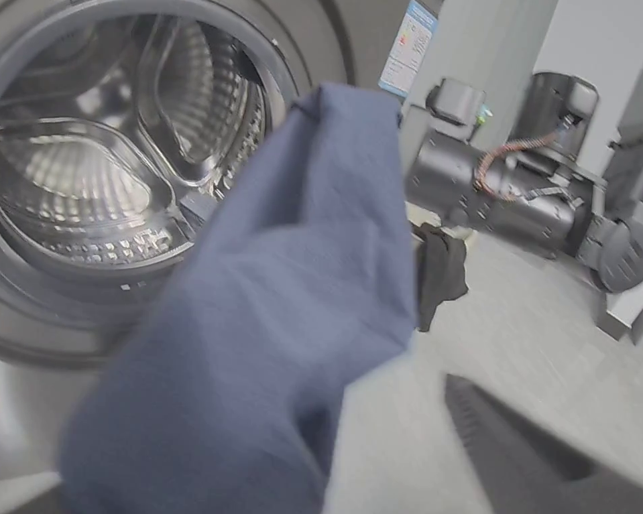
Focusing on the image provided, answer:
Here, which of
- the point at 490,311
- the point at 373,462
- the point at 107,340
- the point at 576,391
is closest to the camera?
the point at 107,340

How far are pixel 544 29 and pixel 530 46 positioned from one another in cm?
24.4

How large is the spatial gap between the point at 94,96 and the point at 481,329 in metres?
1.264

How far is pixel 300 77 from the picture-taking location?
30.3 cm

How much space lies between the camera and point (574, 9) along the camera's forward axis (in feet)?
5.314

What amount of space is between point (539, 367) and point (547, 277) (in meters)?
1.075

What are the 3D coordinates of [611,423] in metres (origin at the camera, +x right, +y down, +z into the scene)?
(0.918, 0.584, 0.883)

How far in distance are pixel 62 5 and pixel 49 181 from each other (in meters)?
0.380

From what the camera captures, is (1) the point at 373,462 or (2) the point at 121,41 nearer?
(2) the point at 121,41

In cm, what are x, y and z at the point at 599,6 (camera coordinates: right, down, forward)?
(187.1, -158.7, 151.8)

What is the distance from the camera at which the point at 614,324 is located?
141.3 cm

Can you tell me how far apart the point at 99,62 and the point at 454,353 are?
1.092 metres

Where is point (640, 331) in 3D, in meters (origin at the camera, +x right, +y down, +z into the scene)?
(1.640, 0.461, 1.412)

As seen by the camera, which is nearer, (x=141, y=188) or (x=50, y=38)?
(x=50, y=38)

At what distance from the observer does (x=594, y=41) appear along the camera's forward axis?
1.621 m

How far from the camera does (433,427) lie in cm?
74.3

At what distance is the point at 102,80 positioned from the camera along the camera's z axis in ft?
1.339

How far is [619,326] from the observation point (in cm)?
139.4

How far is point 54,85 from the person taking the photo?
37.3 centimetres

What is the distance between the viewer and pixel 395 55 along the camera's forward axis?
35.3 centimetres

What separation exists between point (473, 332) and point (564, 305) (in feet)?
2.882

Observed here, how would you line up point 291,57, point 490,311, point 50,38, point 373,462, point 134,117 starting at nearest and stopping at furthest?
point 50,38 → point 291,57 → point 134,117 → point 373,462 → point 490,311

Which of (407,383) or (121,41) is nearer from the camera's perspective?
(121,41)
